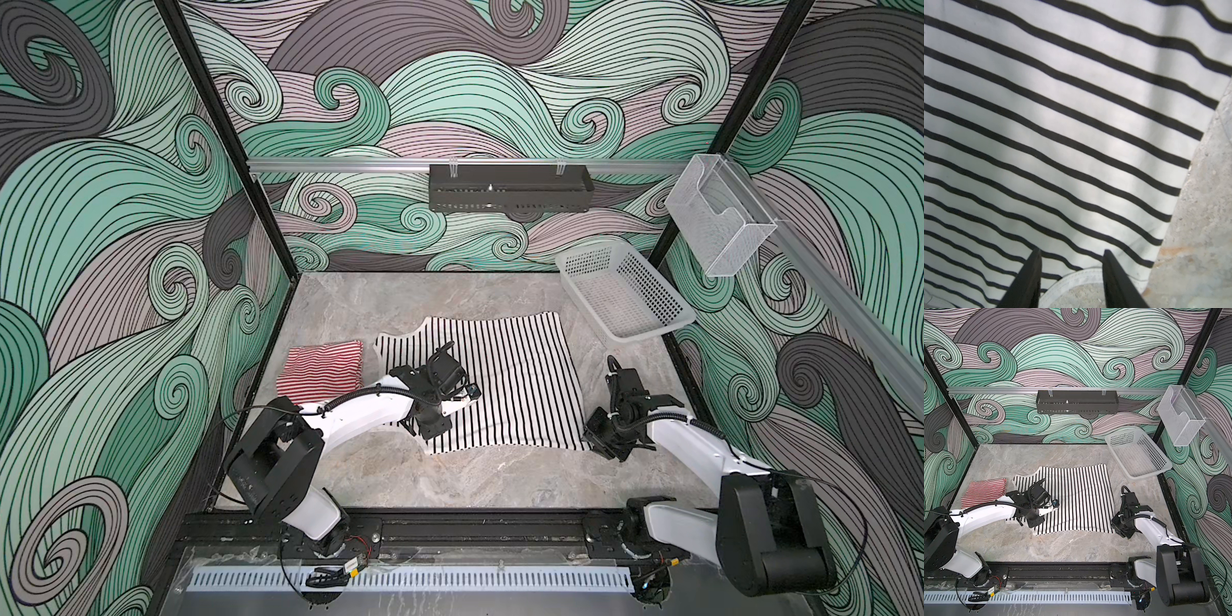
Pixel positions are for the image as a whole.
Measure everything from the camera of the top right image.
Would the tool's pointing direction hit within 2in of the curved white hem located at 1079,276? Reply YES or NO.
NO
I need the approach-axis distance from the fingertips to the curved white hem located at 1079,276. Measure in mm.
Approx. 31mm.
